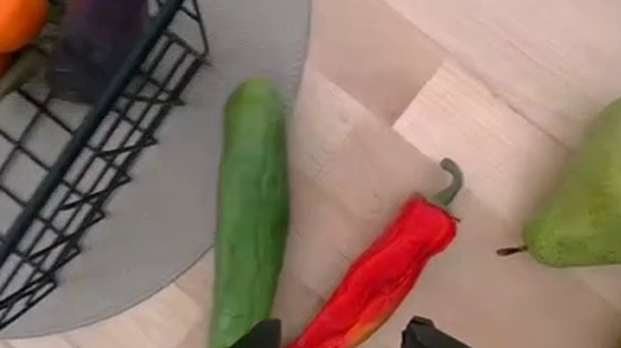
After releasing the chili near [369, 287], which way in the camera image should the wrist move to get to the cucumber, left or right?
left

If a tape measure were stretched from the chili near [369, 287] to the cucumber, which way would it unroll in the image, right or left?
left

